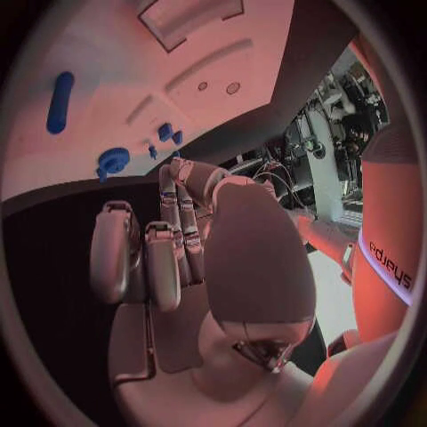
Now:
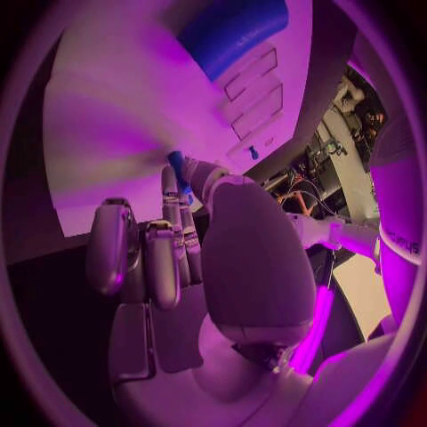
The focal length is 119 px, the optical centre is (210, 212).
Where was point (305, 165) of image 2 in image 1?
[281, 149]
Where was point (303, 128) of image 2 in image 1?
[285, 99]
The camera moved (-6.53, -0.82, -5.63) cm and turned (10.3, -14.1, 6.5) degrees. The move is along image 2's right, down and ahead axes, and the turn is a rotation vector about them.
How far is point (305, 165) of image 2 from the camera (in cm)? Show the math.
Match in image 1: (281, 149)
Lens distortion: too large to triangulate
Depth ≈ 52.3 cm
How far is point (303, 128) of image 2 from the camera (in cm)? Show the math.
Match in image 1: (285, 99)
Lens distortion: too large to triangulate
Depth ≈ 24.6 cm
